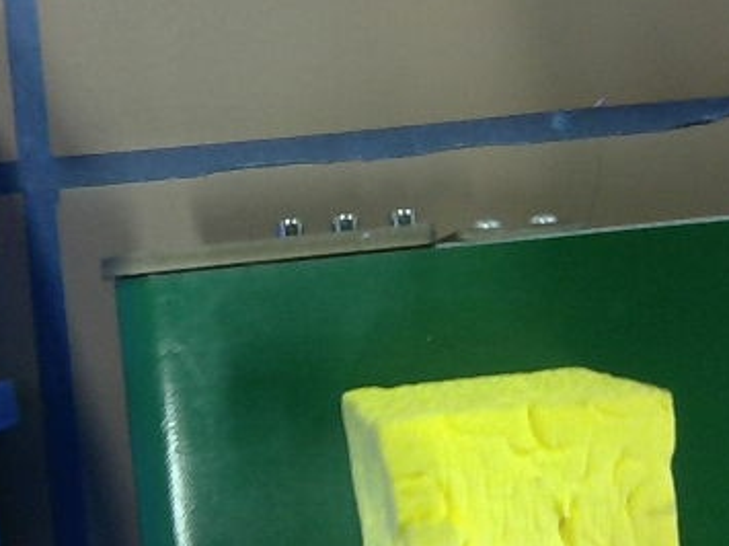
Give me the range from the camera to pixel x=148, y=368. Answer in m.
0.227 meters

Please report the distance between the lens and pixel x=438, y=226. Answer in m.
0.297 meters

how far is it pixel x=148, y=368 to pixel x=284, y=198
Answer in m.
0.086 meters

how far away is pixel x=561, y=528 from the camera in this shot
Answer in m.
0.173 meters

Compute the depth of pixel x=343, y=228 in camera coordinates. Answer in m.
0.294 meters

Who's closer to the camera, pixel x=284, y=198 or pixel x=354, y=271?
pixel x=354, y=271

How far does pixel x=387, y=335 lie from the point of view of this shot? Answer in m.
0.230 meters

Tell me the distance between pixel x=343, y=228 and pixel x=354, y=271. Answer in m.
0.066 meters

